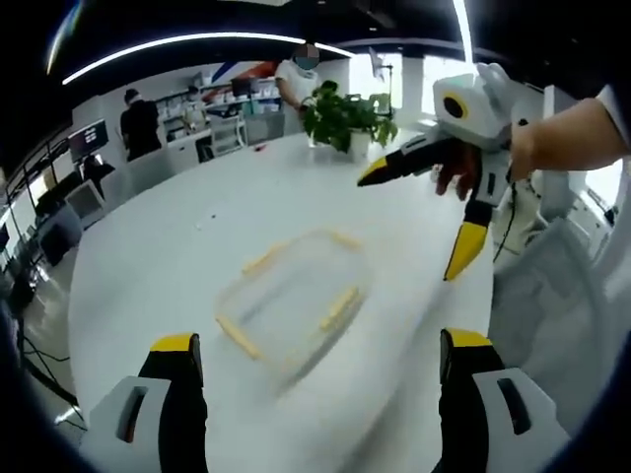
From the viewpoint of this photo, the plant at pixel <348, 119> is 64 cm away.
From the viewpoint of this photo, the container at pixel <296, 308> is 27 cm away.
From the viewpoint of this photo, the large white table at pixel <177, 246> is 37 cm away.
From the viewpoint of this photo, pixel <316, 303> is 27 cm away.
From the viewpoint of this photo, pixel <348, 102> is 65 cm away.
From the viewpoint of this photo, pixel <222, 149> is 251 cm away.
